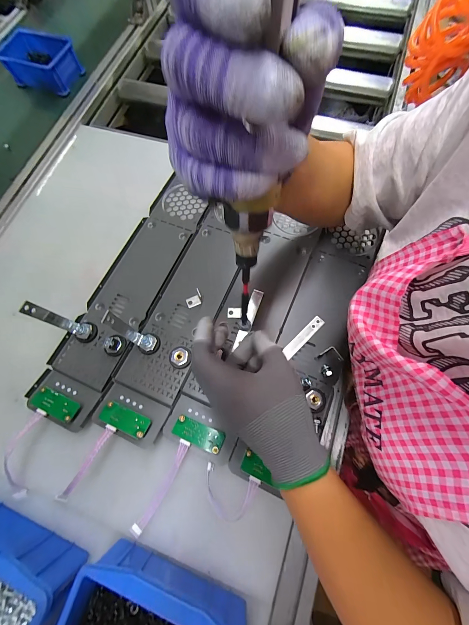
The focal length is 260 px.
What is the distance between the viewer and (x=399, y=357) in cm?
18.6

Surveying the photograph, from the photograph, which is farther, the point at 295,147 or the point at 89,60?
the point at 89,60

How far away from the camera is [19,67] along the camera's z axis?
0.497 m

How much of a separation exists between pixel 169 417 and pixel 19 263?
34.9 cm

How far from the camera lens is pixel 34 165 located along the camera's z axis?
19.83 inches

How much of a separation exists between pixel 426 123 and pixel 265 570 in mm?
489

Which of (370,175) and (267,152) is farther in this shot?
(370,175)

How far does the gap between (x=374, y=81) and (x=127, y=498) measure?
0.895m

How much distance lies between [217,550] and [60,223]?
0.538 meters

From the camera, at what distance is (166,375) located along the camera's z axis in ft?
1.163

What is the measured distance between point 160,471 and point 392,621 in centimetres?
26.1

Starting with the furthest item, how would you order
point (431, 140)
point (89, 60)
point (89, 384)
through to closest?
point (89, 60)
point (89, 384)
point (431, 140)

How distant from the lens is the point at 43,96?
54.7 centimetres

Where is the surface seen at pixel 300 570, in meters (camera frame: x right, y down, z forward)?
(0.076, 0.297, 0.298)

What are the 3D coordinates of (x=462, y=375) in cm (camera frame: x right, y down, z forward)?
(15.7, 4.4, 17.7)

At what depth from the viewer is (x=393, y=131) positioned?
0.254 meters

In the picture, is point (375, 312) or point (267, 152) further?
point (375, 312)

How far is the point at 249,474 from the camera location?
0.301 metres

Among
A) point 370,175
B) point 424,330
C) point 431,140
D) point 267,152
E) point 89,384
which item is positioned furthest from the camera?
point 89,384

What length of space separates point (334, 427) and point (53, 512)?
1.204ft

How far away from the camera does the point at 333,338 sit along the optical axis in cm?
36.5

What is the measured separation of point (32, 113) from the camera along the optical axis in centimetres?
57.6

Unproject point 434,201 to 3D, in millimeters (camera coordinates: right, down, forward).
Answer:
(164, -91, 212)
